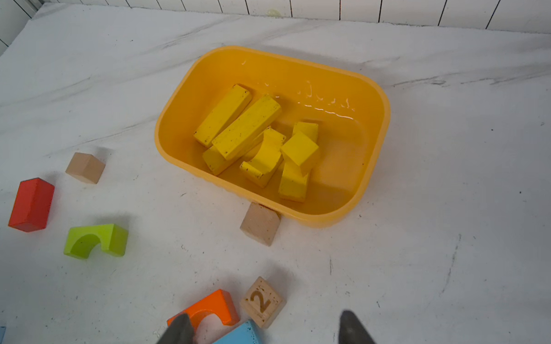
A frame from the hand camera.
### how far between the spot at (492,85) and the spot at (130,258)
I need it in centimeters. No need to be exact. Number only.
47

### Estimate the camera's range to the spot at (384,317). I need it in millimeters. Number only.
298

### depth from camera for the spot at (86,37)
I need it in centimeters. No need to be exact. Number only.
56

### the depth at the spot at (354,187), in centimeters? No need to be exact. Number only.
35

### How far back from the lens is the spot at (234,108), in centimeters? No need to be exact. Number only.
41

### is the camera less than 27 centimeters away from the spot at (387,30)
No.

